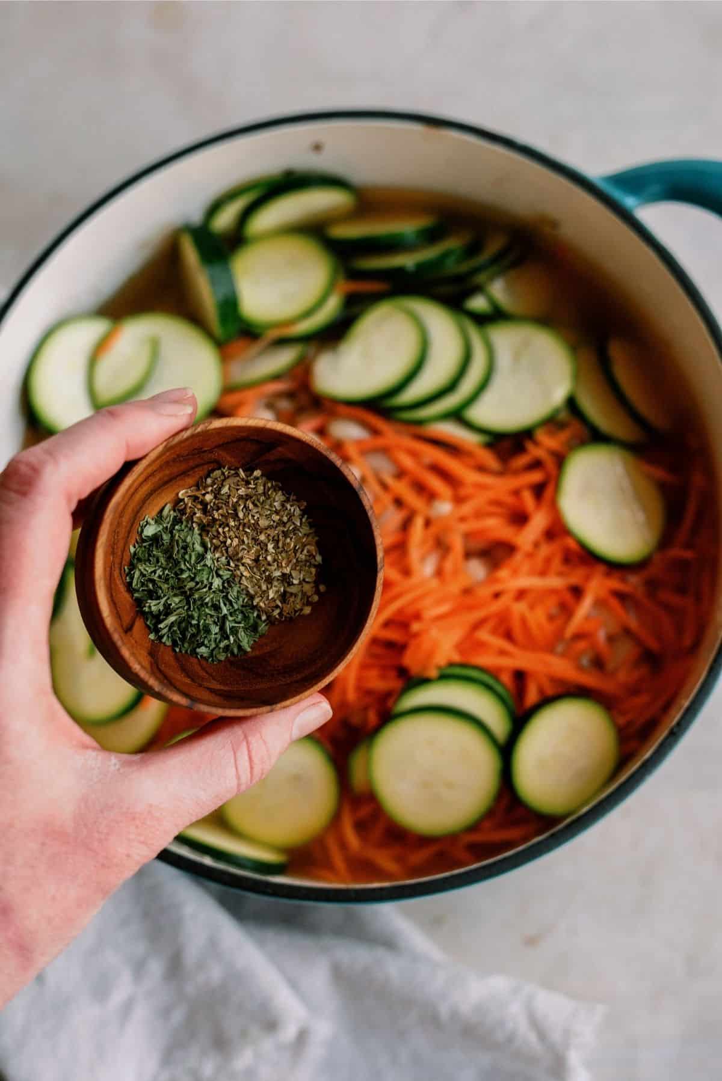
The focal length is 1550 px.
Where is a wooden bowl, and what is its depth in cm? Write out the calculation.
Pixel: (284, 642)
Edges: (80, 609), (376, 532)
Apparent span = √((376 − 80)² + (609 − 532)²) = 306 px
Actual span ≈ 7.3 cm
Distance = focal length × actual span / apparent span = 1550 × 7.3 / 306 = 37.0 cm
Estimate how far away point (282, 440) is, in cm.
36.7
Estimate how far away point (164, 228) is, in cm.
47.6
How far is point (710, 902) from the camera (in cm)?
47.8
